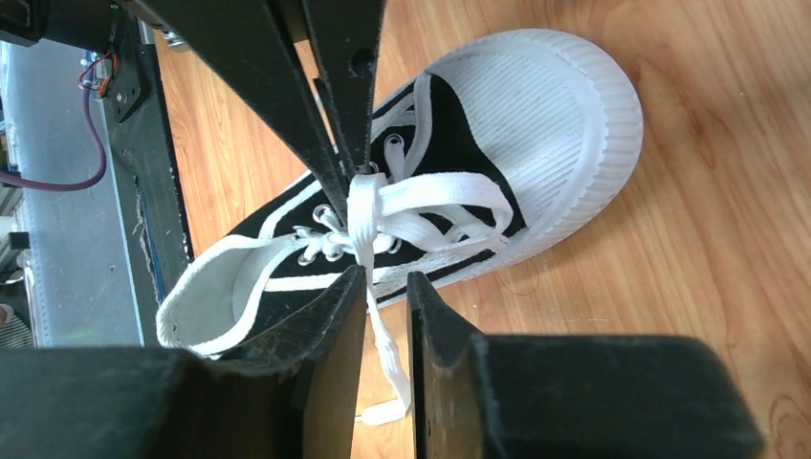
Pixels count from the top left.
Compute the lateral displacement of the shoe at (508, 133) from the center of the fingertips. Answer: Close to 4 cm to the right.
How much more forward travel do the fingers need to be level with the shoe at (508, 133)? Answer: 4 cm forward.
